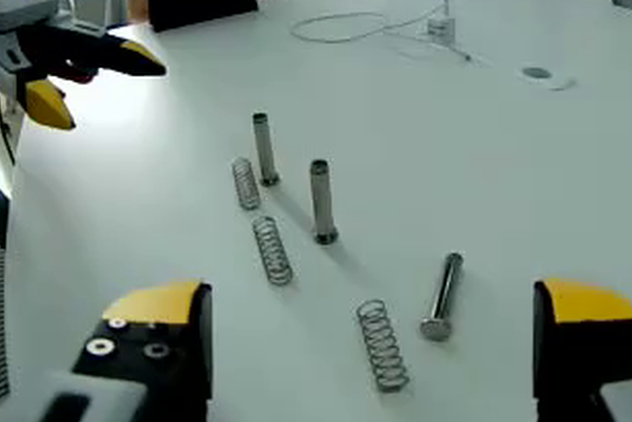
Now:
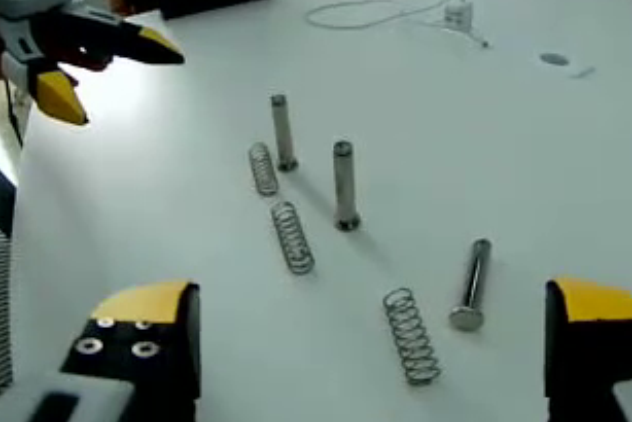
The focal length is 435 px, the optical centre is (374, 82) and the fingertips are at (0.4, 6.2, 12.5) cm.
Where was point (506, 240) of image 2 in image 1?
[476, 253]
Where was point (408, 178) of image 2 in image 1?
[385, 192]
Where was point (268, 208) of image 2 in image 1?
[250, 222]
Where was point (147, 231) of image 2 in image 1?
[137, 242]
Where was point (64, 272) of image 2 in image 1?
[56, 283]
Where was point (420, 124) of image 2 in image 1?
[399, 139]
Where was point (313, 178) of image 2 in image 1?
[293, 193]
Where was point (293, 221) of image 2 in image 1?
[273, 235]
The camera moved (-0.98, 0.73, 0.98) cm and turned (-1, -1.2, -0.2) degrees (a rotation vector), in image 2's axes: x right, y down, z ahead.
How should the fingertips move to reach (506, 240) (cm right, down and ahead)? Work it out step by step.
Match in image 1: (476, 253)
Lens distortion: too large to triangulate
Depth: about 24.5 cm
Right of the camera: about 8.1 cm
Down from the camera: about 9.6 cm
Offset = (right, down, depth) - fingertips = (8.1, 9.6, 24.5) - (0.4, 6.2, 12.5) = (7.7, 3.4, 12.0) cm
Between the fingers? no
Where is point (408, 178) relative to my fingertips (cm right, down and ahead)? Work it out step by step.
Match in image 1: (385, 192)
Lens distortion: too large to triangulate
Depth: about 30.9 cm
Right of the camera = (x - centre x) * depth / focal length = (408 - 374) * 30.9 / 435 = 2.4 cm
Down from the camera = (y - centre y) * depth / focal length = (178 - 82) * 30.9 / 435 = 6.8 cm
Offset = (right, down, depth) - fingertips = (2.4, 6.8, 30.9) - (0.4, 6.2, 12.5) = (2.0, 0.6, 18.4) cm
Between the fingers? no
